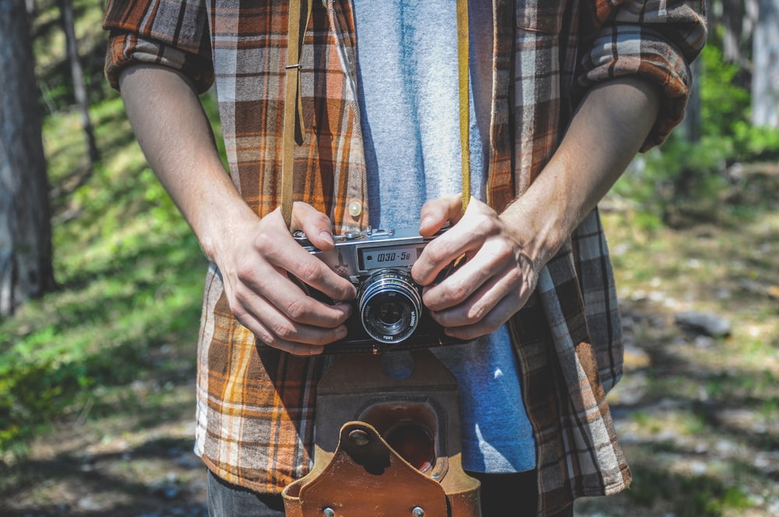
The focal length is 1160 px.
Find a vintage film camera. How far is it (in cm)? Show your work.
Location: (381, 290)
Opposite edges: (353, 233), (409, 348)
Apparent span = sqrt((409 - 353)^2 + (348 - 233)^2) = 128 px
True span ≈ 9.6 cm
Depth = focal length * true span / apparent span = 1160 * 9.6 / 128 = 87.0 cm
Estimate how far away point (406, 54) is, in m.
0.908
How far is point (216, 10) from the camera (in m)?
0.901
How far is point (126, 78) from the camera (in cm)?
94.3
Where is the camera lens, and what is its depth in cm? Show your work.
Location: (389, 306)
Opposite edges: (389, 342), (390, 269)
Apparent span = sqrt((390 - 389)^2 + (342 - 269)^2) = 73 px
True span ≈ 5.4 cm
Depth = focal length * true span / apparent span = 1160 * 5.4 / 73 = 85.8 cm
